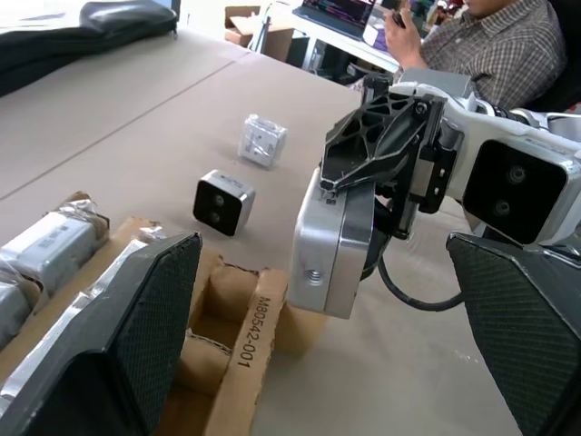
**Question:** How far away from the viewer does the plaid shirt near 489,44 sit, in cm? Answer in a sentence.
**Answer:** It's 85.8 cm away.

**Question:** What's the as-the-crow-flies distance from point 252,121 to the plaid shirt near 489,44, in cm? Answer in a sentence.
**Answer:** It's about 79.9 cm.

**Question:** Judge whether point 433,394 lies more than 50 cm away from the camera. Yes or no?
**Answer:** No.

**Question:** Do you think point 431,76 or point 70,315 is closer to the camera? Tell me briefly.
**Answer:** Should be point 70,315.

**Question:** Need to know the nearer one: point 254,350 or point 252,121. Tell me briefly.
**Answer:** Going with point 254,350.

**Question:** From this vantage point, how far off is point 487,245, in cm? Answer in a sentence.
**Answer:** It's 8.6 cm away.

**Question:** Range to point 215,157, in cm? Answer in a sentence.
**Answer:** It's about 35.9 cm away.

